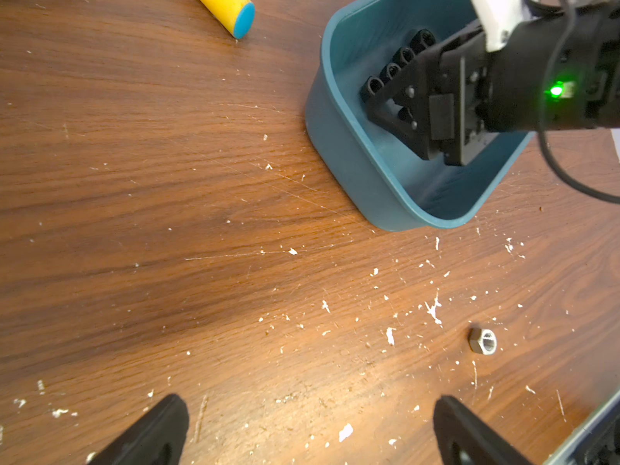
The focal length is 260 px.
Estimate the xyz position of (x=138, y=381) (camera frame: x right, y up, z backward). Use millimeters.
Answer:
(-106, -86, -154)

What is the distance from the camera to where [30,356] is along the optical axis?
0.138 metres

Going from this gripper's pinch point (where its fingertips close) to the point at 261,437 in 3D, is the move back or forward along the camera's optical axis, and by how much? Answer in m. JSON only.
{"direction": "forward", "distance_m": 0.083}

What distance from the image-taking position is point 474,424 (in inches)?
2.88

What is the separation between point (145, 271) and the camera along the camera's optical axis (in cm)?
16.8

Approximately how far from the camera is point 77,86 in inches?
6.91

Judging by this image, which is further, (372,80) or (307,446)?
(372,80)

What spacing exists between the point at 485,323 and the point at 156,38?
0.387 metres

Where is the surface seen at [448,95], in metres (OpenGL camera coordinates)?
(0.084, 0.077, -0.167)

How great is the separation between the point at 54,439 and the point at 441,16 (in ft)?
1.526

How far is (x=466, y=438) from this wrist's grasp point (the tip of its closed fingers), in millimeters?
50

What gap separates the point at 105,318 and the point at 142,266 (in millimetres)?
35

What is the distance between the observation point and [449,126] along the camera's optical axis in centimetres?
17.4

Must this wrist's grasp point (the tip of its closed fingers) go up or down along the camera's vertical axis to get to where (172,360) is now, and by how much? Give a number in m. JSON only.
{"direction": "down", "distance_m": 0.020}

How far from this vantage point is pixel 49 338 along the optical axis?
143 mm

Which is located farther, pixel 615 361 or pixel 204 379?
pixel 615 361

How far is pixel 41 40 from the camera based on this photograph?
0.569 ft

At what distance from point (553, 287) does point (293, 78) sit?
0.399 metres

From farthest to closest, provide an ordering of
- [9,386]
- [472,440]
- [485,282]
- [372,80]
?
[485,282], [372,80], [9,386], [472,440]

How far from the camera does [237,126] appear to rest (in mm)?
213

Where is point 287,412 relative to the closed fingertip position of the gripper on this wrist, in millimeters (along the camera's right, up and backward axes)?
(-16, -66, -93)

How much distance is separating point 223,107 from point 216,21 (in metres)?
0.069

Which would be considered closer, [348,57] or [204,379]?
[204,379]

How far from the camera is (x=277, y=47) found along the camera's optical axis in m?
0.243

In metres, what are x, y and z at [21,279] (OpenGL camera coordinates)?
(-0.163, -0.025, -0.144)

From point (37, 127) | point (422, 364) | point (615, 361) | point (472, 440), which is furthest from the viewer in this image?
point (615, 361)

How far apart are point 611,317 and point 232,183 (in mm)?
566
